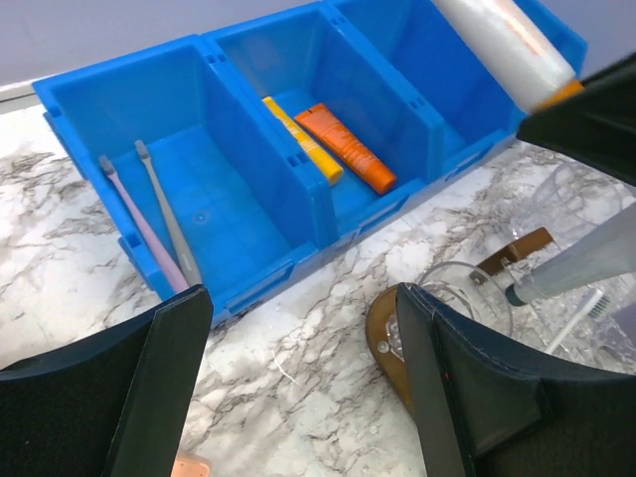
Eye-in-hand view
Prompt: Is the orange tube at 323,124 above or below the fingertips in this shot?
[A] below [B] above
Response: [B] above

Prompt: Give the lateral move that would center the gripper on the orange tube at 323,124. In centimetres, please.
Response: Right by 1.2 cm.

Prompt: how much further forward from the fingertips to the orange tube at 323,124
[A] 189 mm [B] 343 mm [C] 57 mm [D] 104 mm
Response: [B] 343 mm

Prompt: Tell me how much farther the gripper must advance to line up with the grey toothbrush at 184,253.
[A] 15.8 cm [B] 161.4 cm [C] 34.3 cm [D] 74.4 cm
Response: [A] 15.8 cm

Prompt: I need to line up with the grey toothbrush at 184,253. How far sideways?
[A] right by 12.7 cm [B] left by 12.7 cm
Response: [B] left by 12.7 cm

